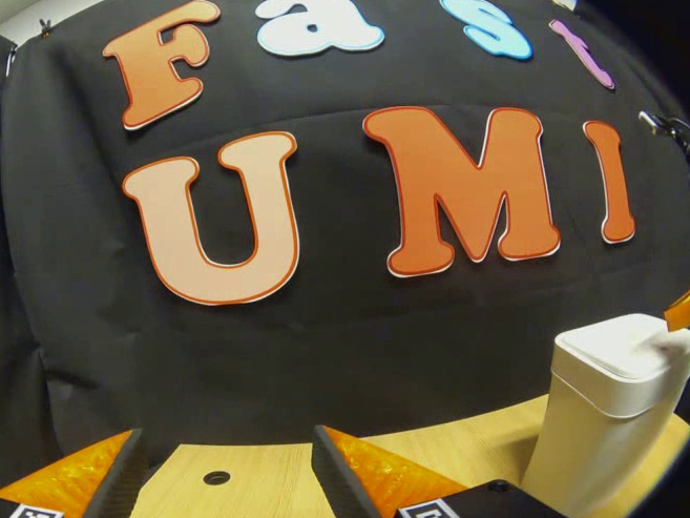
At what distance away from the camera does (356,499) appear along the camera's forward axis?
0.268ft

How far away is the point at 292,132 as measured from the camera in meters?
0.405

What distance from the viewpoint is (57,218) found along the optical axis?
0.377 m

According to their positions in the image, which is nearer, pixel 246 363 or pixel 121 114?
pixel 121 114

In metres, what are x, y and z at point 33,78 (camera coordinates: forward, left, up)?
(0.312, 0.481, 0.397)

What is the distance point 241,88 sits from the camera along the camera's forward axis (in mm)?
371

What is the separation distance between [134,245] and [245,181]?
21.0 centimetres

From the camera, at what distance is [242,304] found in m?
0.470

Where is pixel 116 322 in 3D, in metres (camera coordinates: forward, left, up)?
(0.439, 0.363, -0.115)

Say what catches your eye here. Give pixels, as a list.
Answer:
- garbage bin (608, 408)

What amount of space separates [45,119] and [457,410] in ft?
3.010

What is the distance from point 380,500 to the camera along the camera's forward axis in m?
0.080

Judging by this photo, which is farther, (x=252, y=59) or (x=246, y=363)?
(x=246, y=363)

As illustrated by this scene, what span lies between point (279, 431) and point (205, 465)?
0.156m

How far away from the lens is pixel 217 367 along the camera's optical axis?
0.490 m

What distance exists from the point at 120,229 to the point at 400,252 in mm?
419

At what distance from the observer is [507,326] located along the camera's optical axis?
0.496m
